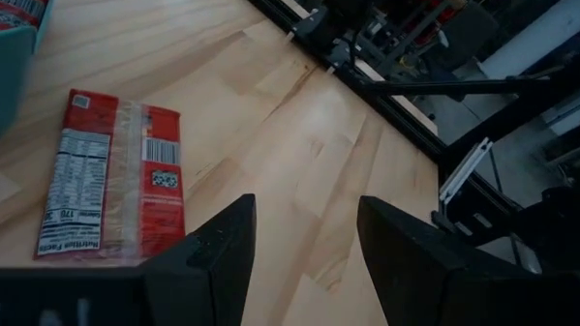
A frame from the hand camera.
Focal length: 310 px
To aim the arm at the teal basket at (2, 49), jog it seventeen centimetres to the left and five centimetres up.
In the pointing direction, the distance still to close between the jaws and the teal basket is nine centimetres.
